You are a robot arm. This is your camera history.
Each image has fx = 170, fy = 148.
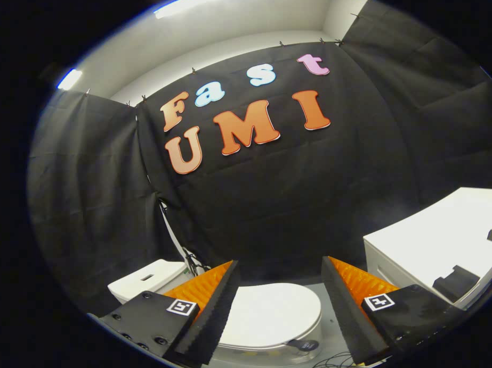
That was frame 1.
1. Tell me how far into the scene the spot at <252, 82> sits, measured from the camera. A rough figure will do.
889mm
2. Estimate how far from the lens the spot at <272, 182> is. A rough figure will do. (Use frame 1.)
888mm
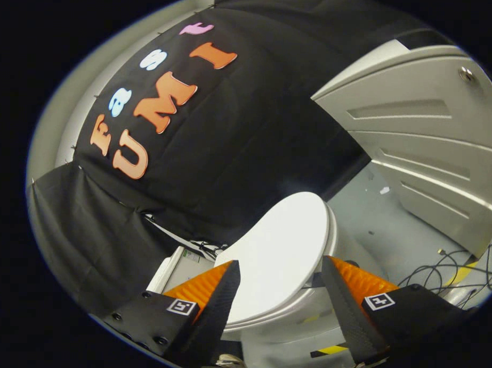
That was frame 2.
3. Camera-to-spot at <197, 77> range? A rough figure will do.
806mm
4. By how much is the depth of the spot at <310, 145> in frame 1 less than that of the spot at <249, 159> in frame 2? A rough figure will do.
298mm
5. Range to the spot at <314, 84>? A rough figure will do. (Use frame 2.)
806mm
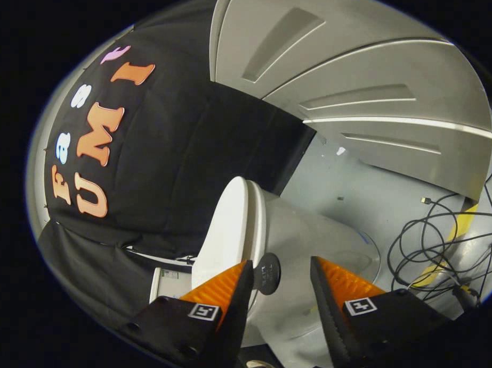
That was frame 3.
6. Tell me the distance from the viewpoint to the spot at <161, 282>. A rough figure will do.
473mm
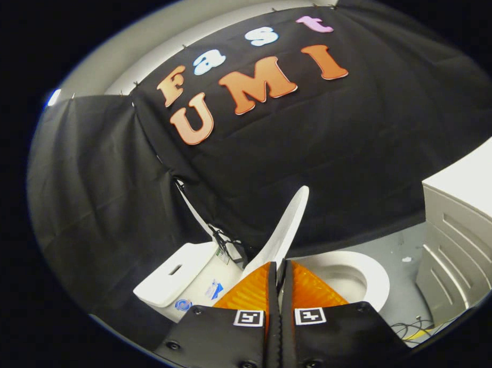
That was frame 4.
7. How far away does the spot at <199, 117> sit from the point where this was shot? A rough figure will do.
1078mm
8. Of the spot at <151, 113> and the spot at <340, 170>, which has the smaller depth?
the spot at <340, 170>
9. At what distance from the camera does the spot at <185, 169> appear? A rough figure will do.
1341mm
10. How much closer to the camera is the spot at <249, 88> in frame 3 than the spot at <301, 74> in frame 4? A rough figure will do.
394mm
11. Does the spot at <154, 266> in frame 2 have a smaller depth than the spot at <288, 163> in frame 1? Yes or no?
no
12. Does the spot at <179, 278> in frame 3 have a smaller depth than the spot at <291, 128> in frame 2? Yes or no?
yes
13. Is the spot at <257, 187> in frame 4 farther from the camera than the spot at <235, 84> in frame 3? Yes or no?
yes
